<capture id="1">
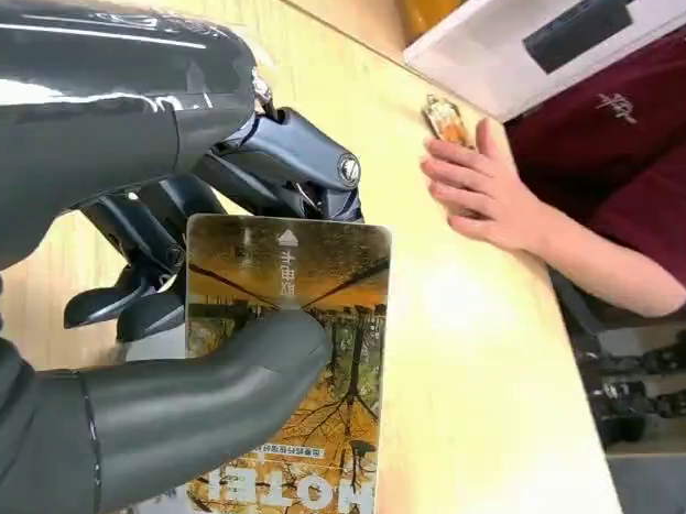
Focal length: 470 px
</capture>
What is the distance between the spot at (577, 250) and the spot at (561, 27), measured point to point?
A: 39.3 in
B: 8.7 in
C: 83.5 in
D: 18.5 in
B
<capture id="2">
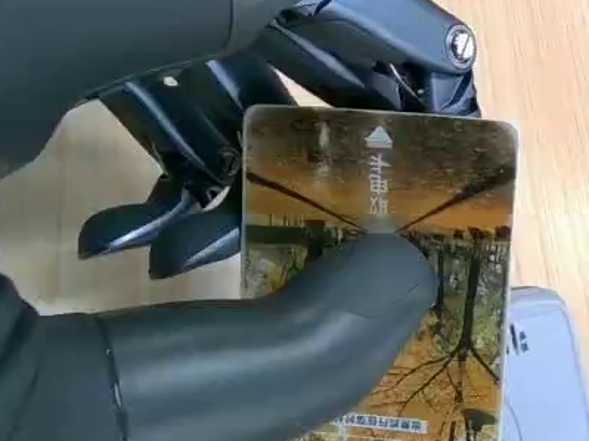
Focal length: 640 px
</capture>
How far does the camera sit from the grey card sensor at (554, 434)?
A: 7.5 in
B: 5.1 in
A
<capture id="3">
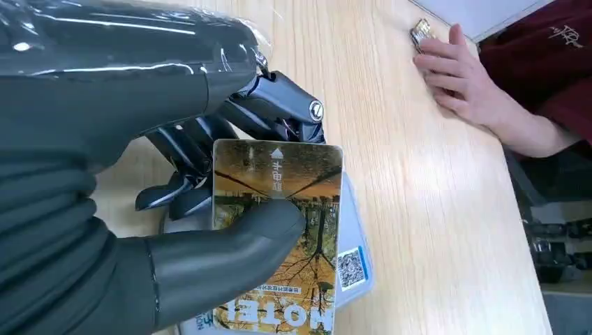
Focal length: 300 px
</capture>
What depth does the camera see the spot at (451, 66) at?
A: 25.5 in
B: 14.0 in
B
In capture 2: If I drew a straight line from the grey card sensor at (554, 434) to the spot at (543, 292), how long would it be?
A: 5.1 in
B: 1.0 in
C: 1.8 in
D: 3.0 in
C
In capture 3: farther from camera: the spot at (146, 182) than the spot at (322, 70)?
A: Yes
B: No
B
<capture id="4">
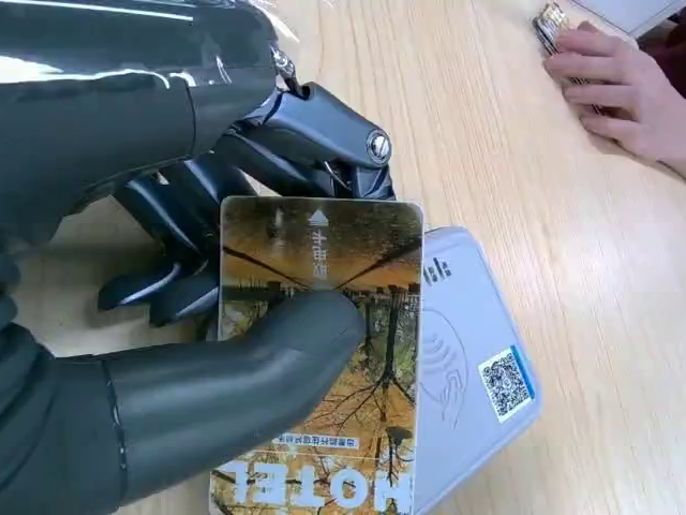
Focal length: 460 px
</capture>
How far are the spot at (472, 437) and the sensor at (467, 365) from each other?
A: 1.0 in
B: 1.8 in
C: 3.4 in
A
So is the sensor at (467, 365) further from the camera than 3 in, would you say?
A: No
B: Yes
B
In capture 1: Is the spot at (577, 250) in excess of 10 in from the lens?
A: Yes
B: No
A
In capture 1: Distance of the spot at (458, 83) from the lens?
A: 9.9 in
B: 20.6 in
B
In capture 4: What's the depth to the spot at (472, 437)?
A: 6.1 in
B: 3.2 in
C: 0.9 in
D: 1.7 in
A
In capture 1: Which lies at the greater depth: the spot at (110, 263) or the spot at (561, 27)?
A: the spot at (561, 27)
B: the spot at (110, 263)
A
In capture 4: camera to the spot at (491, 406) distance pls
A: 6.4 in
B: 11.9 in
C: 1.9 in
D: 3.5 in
A
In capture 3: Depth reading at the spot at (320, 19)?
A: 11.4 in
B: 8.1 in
A
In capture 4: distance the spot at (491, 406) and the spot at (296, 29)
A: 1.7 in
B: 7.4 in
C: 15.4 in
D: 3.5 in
B
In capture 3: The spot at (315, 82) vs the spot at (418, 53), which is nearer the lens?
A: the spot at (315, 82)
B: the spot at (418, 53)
A
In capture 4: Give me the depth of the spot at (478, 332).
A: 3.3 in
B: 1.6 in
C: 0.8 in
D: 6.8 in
D
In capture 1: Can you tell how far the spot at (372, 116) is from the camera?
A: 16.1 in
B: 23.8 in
A
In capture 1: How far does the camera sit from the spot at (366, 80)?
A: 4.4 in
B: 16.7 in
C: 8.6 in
B
